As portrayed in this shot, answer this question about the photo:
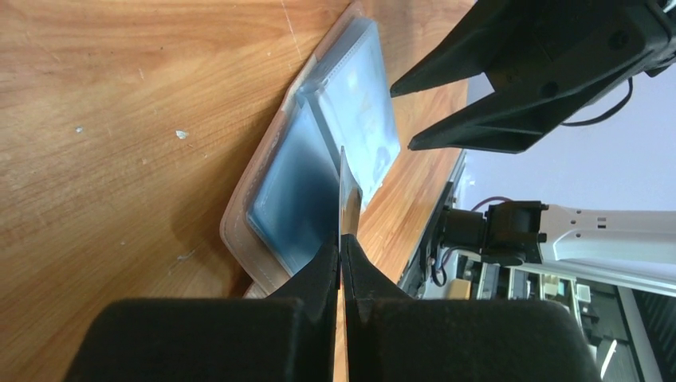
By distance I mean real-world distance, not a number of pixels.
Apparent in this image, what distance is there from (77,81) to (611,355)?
5021 millimetres

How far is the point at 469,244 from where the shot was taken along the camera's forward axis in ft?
1.659

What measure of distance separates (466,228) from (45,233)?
50.0 centimetres

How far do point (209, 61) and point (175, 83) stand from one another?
0.015 metres

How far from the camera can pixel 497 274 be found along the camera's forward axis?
469.3 cm

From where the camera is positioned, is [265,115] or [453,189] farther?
[453,189]

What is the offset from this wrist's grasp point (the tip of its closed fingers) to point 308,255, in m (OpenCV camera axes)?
(-0.014, 0.008, -0.001)

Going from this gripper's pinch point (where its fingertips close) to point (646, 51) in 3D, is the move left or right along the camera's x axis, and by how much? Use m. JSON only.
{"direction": "right", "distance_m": 0.130}

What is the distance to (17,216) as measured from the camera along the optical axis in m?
0.072

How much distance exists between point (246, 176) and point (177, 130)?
26 mm

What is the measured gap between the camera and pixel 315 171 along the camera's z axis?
0.501ft

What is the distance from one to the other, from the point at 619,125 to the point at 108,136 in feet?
2.646

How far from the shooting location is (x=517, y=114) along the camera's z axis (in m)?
0.206

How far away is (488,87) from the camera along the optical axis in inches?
27.47

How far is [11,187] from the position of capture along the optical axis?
0.232 ft

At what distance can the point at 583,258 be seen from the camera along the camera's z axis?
432mm

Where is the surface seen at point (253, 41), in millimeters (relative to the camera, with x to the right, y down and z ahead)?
(-34, -57, 128)

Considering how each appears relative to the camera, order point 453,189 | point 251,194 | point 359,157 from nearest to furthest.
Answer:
point 251,194 → point 359,157 → point 453,189

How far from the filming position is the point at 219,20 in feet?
0.369

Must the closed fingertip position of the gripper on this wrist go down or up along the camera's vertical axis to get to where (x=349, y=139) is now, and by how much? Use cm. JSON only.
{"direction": "up", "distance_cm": 4.7}

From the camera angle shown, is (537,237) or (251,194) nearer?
(251,194)

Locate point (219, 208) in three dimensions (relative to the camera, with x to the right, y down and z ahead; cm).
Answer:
(-4.5, 0.5, 12.5)

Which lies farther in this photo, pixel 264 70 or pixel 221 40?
pixel 264 70

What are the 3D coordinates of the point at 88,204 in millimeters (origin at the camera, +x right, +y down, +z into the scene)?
(-63, 3, 85)

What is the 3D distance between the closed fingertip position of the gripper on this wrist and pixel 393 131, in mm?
104

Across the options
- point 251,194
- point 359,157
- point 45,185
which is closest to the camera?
point 45,185

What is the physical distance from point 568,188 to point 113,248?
0.840 metres
